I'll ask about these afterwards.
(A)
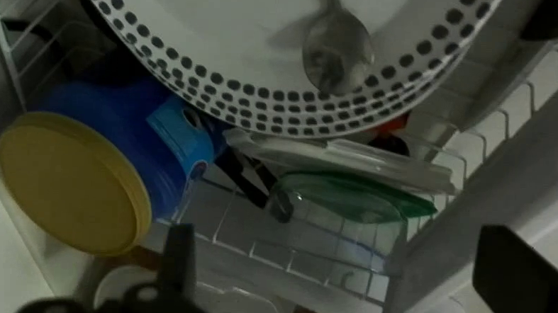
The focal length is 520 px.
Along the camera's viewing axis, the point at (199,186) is 66.0 cm out.
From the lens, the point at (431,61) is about 30.0 cm away.
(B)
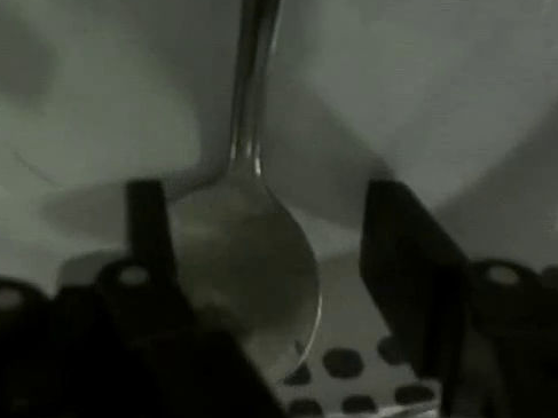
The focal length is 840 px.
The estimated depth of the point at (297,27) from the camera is 16.5 cm.
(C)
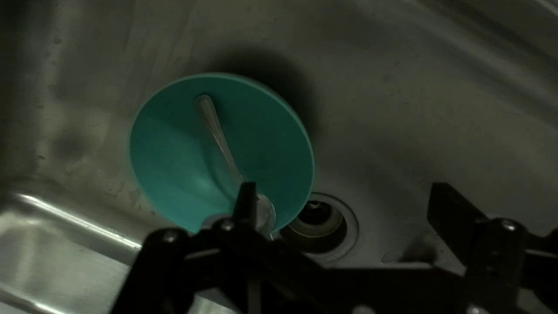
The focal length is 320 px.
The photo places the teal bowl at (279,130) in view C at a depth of 31.1 cm.
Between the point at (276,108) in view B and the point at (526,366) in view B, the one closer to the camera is the point at (526,366) in view B.
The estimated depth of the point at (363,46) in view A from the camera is 30.8 cm.
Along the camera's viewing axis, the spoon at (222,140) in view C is 32.4 cm out.
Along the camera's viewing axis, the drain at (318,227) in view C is 40.7 cm out.
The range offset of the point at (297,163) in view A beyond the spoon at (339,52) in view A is 19.3 cm.
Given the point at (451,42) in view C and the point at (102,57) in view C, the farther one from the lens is the point at (102,57) in view C.
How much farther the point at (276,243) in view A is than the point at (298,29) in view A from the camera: 31.7 cm.
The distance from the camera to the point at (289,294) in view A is 64.0 cm.
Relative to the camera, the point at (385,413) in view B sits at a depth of 19.9 cm.
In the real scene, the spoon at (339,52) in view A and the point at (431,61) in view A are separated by 5.1 cm, point to point.
